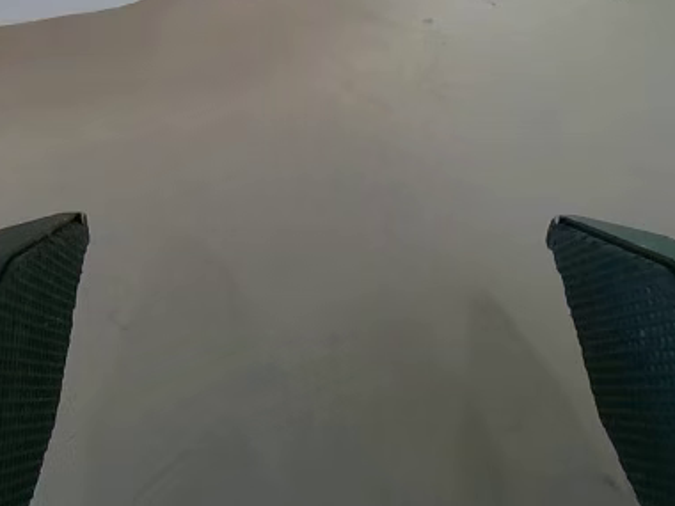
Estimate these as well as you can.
How far back from the lens is pixel (500,327)?
a: 6.7 inches b: 4.5 inches
Answer: b: 4.5 inches
Say the depth of pixel (103,141).
a: 3.6 inches b: 5.4 inches c: 8.1 inches d: 2.4 inches
Answer: b: 5.4 inches
depth from camera for pixel (382,27)
a: 12.8 inches b: 6.9 inches
Answer: b: 6.9 inches
Depth of pixel (263,272) from the viewer?
a: 3.2 inches b: 2.1 inches c: 7.1 inches d: 4.8 inches
Answer: d: 4.8 inches
